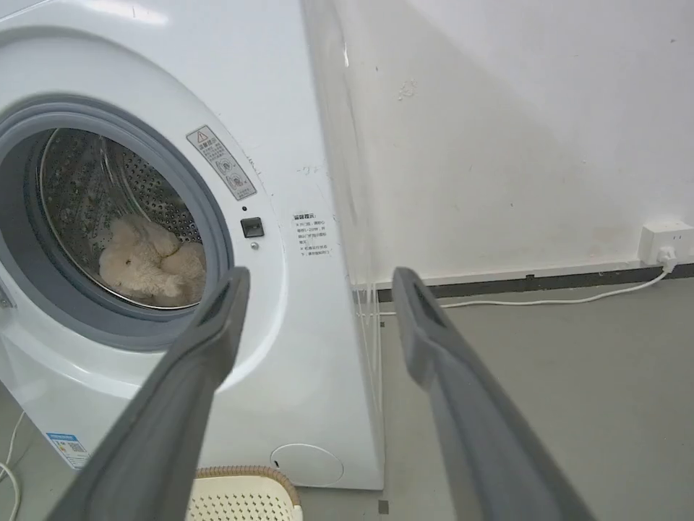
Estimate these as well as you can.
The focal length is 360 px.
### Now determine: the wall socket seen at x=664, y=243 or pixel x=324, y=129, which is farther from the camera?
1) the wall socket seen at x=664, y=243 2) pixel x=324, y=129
1

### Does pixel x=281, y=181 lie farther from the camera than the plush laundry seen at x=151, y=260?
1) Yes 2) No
2

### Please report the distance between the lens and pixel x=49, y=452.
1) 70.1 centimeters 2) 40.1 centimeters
1

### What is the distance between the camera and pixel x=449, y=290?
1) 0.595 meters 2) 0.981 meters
2

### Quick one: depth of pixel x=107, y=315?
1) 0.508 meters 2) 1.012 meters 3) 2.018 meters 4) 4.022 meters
1

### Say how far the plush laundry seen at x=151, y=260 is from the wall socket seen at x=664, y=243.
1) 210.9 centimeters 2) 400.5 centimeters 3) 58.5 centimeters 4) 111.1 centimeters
4

